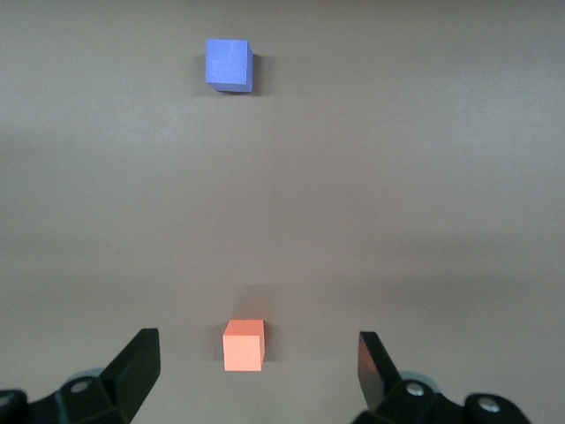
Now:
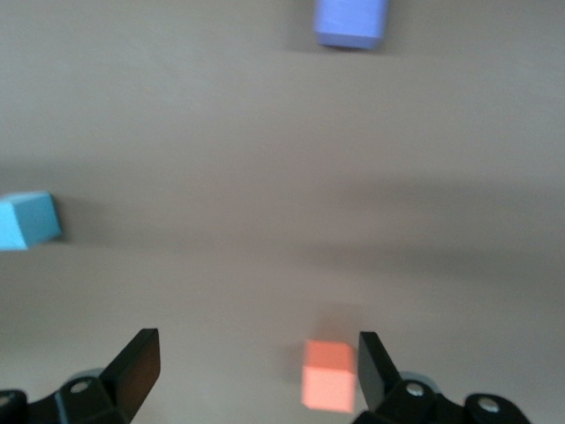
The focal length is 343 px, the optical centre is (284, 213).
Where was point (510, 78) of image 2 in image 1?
[349, 108]
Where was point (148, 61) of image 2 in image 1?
[95, 106]
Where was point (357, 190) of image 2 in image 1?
[253, 192]
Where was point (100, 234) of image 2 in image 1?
[57, 240]
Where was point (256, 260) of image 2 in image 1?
[182, 253]
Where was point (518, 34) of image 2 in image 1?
[348, 80]
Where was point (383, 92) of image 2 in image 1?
[264, 121]
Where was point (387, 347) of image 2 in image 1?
[292, 320]
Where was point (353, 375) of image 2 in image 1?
[260, 340]
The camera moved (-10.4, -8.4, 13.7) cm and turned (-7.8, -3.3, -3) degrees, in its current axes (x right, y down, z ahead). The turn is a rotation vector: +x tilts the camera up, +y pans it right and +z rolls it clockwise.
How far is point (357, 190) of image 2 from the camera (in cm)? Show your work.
Match in image 1: (253, 192)
Lens distortion: small
Corrected for the turn = (253, 192) rotated by (7.8, 3.3, 3) degrees = (275, 143)
Disparity in x = 275 - 357 = -82 px
Pixels from centre = 275 - 284 = -9 px
Depth = (focal length * move right - pixels from centre * move ahead) / disparity = (343 * (-10.4) - (-9) * 13.7) / (-82) = (-3567.2 - (-123.3)) / (-82) = -3443.9 / (-82) = 42.0 cm
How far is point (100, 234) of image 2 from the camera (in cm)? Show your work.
Match in image 1: (57, 240)
Lens distortion: small
Corrected for the turn = (57, 240) rotated by (7.8, 3.3, 3) degrees = (84, 182)
Disparity in y = 182 - 234 = -52 px
Pixels from centre = 182 - 213 = -31 px
Depth = (focal length * move down - pixels from centre * move ahead) / disparity = (343 * (-8.4) - (-31) * 13.7) / (-52) = (-2881.2 - (-424.7)) / (-52) = -2456.5 / (-52) = 47.2 cm
